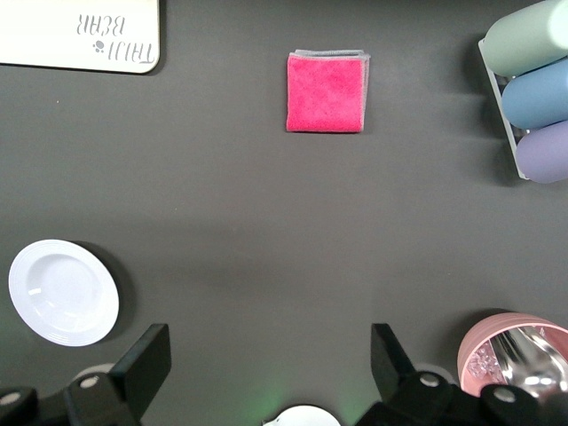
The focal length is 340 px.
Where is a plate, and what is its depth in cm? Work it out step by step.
Location: (64, 293)
Edge pixels: (21, 250), (106, 335)
Span in pixels = √((106 - 21)² + (335 - 250)²) = 120 px
True span ≈ 22.7 cm
Depth = focal length × true span / span in pixels = 340 × 22.7 / 120 = 64.3 cm
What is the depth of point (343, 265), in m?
0.608
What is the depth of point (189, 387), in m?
0.711
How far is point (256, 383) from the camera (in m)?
0.688
